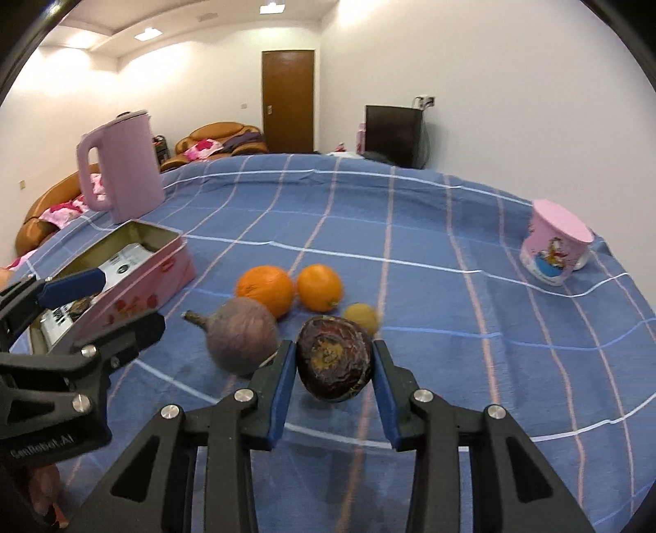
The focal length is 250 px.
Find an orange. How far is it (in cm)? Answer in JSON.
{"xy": [267, 283], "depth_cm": 17.9}
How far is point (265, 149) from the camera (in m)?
2.947
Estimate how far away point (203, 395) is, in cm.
13.8
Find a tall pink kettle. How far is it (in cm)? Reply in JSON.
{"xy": [133, 185], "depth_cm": 34.7}
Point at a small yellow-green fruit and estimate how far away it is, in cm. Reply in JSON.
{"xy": [361, 313], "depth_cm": 17.4}
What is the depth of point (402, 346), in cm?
17.3
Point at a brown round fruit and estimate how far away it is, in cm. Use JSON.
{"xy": [333, 348], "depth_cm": 10.7}
